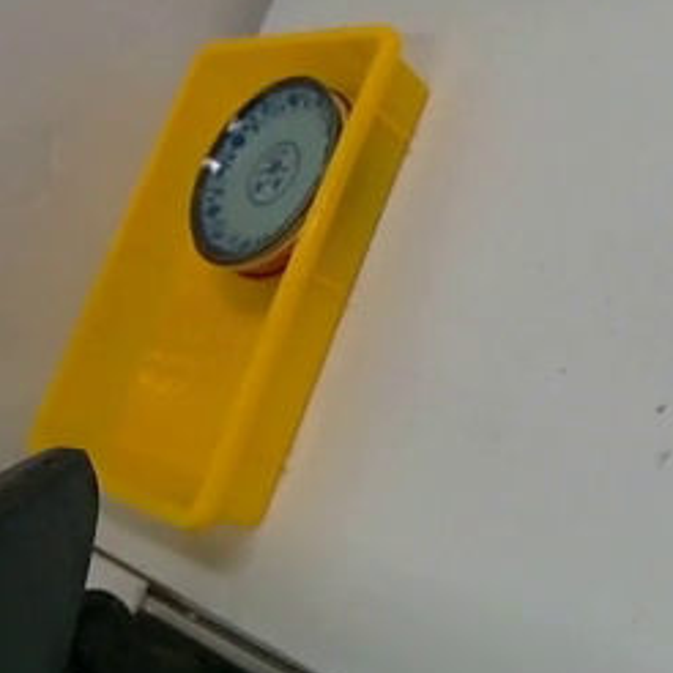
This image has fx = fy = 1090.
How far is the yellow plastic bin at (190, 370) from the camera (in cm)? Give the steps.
True size: about 36.8 cm
Edges: (135, 505), (318, 33)
Apparent size = sqrt((318 - 135)^2 + (505 - 33)^2) = 506 px
Distance from the camera = focal length * true size / apparent size = 1090 * 36.8 / 506 = 79.3 cm
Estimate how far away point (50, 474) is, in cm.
13.3
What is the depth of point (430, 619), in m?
0.610
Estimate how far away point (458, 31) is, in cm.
79.9
